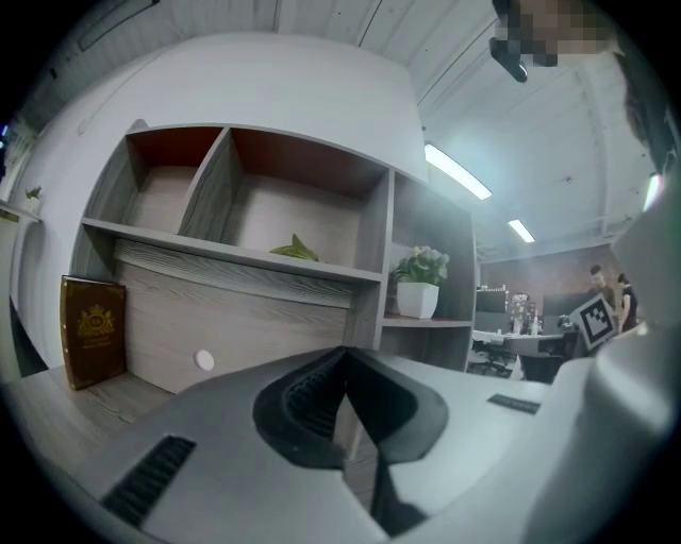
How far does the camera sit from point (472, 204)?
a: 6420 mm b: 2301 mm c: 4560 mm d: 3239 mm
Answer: b: 2301 mm
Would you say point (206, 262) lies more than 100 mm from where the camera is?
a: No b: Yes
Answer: b: Yes
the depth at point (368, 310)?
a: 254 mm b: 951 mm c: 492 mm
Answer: a: 254 mm
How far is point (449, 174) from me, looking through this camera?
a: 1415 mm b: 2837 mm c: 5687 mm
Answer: a: 1415 mm
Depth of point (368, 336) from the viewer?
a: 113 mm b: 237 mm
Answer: b: 237 mm
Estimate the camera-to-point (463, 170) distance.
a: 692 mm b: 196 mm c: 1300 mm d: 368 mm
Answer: c: 1300 mm
